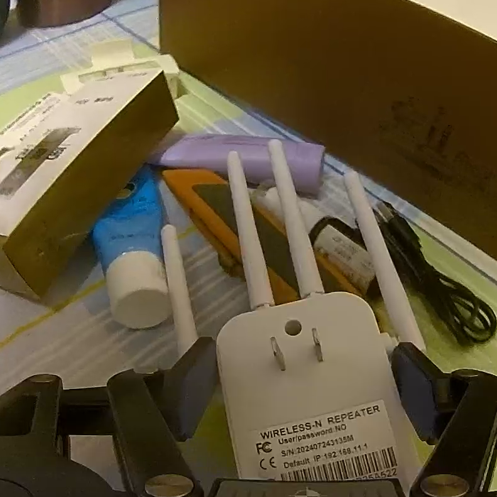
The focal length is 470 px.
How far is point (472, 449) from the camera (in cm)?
6.6
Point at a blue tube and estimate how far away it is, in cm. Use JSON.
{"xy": [127, 232], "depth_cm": 20.7}
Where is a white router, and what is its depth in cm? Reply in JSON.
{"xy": [312, 403], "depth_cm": 12.1}
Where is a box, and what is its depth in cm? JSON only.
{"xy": [480, 91], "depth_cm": 21.3}
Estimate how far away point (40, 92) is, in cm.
31.4
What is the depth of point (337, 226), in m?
0.237
